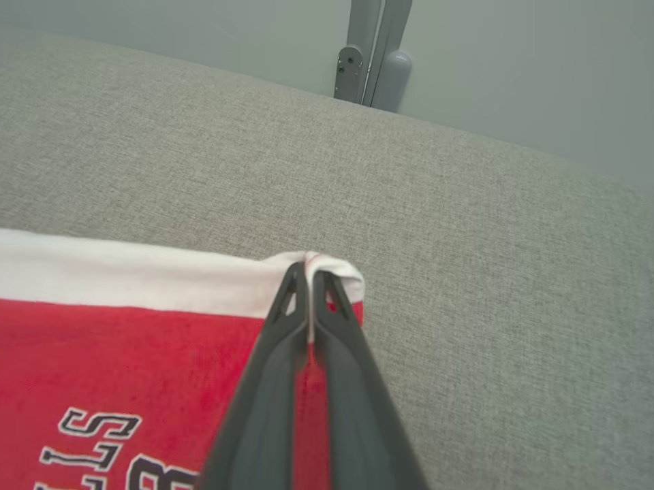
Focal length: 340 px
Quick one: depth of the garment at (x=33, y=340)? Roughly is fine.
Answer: 13 cm
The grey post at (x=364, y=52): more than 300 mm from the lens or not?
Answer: Yep
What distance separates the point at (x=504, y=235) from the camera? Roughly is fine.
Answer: 20 cm
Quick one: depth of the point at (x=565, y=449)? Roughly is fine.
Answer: 15 cm
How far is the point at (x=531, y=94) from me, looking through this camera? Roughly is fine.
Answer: 47 cm
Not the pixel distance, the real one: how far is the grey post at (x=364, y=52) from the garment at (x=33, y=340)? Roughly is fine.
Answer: 51 cm
